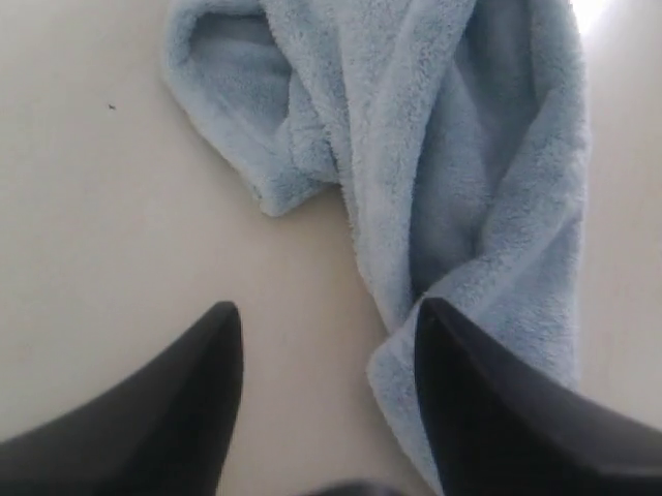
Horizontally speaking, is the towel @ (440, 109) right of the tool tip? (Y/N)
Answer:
Y
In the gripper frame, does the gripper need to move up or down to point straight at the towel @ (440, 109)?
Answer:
Up.
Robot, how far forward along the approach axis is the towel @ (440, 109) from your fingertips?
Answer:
Roughly 10.6 centimetres.
